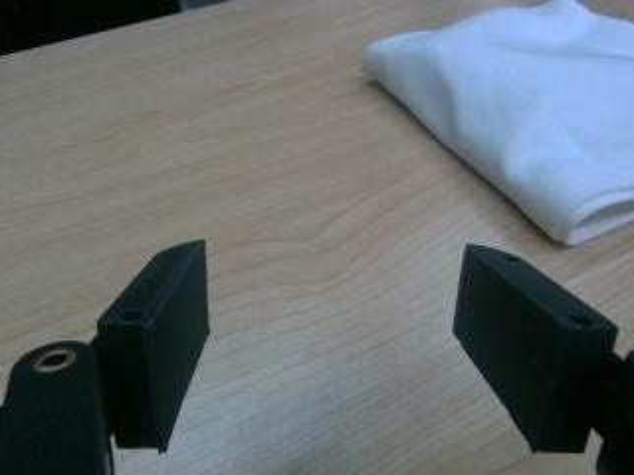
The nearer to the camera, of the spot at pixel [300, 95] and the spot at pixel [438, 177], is the spot at pixel [438, 177].
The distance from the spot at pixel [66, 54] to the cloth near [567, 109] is 15.5 inches.
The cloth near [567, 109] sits 7.8 inches from the camera.
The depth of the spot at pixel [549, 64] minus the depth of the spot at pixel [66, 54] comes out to -6.0 inches.
